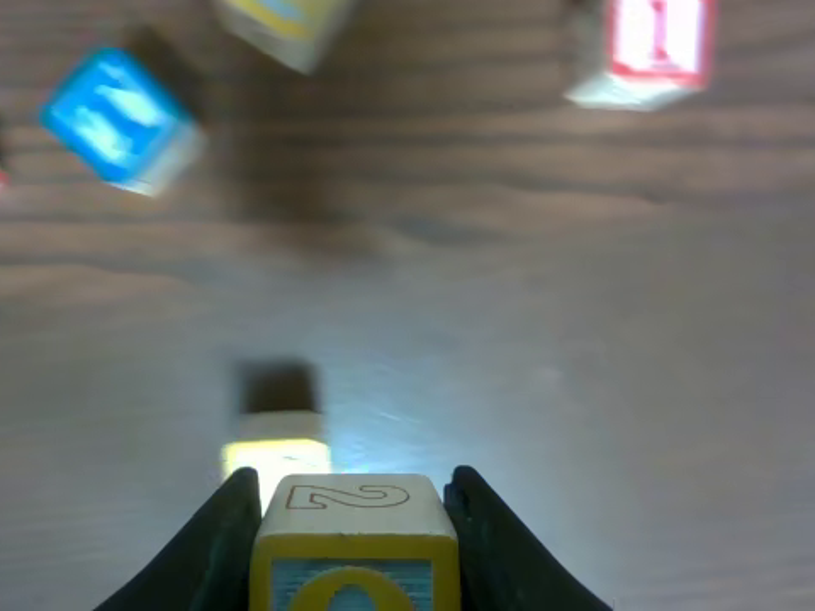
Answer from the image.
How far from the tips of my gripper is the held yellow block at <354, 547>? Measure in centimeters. About 2.4 centimeters
